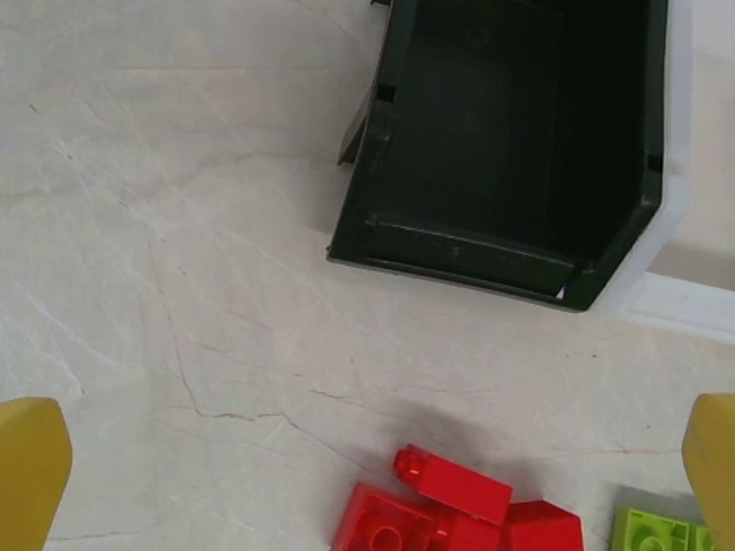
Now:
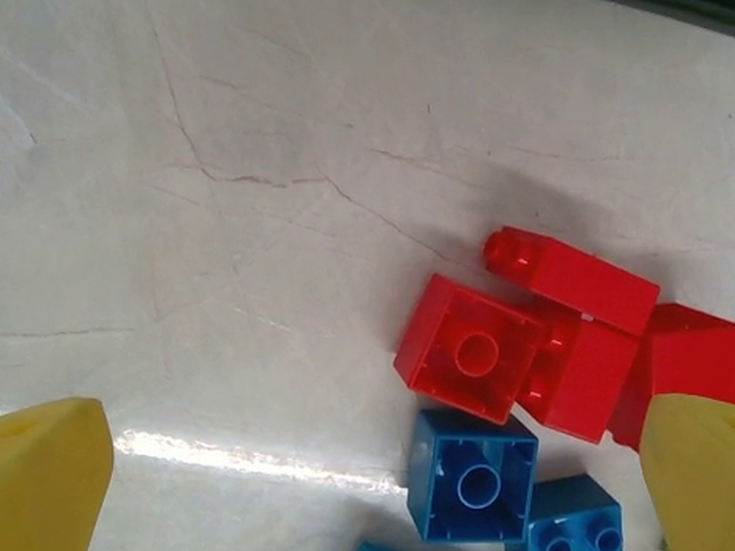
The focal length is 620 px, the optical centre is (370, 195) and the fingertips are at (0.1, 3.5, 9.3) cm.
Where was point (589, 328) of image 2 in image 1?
[464, 521]
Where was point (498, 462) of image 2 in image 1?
out of view
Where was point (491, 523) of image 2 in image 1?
out of view
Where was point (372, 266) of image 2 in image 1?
[313, 478]
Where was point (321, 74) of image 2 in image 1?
[279, 340]
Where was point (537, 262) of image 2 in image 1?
[423, 472]
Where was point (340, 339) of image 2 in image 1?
[290, 535]
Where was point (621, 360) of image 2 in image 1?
[488, 545]
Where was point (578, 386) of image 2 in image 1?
out of view
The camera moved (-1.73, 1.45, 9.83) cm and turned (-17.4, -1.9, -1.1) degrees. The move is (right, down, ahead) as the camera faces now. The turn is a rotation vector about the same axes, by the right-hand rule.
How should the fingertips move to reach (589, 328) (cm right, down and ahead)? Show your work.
Match in image 1: (464, 521)
Lens distortion: small
Corrected for the turn = (464, 521) rotated by (17.4, 1.9, 1.1) degrees = (471, 311)
Parallax in x = 471 - 589 = -118 px
Pixels from centre = 471 - 370 = 101 px
Depth = (focal length · move right - pixels from centre · move ahead) / parallax = (620 · (-1.73) - 101 · 9.83) / (-118) = (-1072.6 - 992.83) / (-118) = -2065.43 / (-118) = 17.5 cm
Right of the camera = (x - centre x) · depth / focal length = (589 - 370) · 17.5 / 620 = 6.2 cm
Down from the camera = (y - centre y) · depth / focal length = (328 - 195) · 17.5 / 620 = 3.8 cm
From the fingertips = (right, down, depth) - fingertips = (6.2, 3.8, 17.5) - (0.1, 3.5, 9.3) = (6.1, 0.3, 8.2) cm
Between the fingers? no
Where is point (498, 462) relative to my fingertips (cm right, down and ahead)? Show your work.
Match in image 1: out of view, so can't triangulate
Depth ≈ 18.7 cm
Right of the camera = (x - centre x) · depth / focal length = (498 - 370) · 18.7 / 620 = 3.9 cm
Down from the camera = (y - centre y) · depth / focal length = (462 - 195) · 18.7 / 620 = 8.1 cm
From the fingertips = (right, down, depth) - fingertips = (3.9, 8.1, 18.7) - (0.1, 3.5, 9.3) = (3.8, 4.6, 9.4) cm
Between the fingers? no
